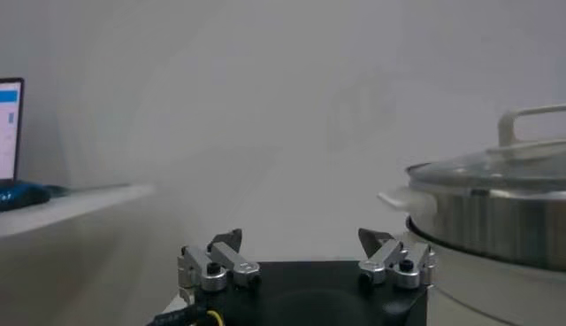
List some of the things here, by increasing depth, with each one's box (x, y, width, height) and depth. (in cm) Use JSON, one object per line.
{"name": "stainless steel pot", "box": [379, 105, 187, 166], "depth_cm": 24.4}
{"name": "blue object", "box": [0, 183, 51, 29], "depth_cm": 35.6}
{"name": "laptop", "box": [0, 78, 24, 108], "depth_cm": 61.8}

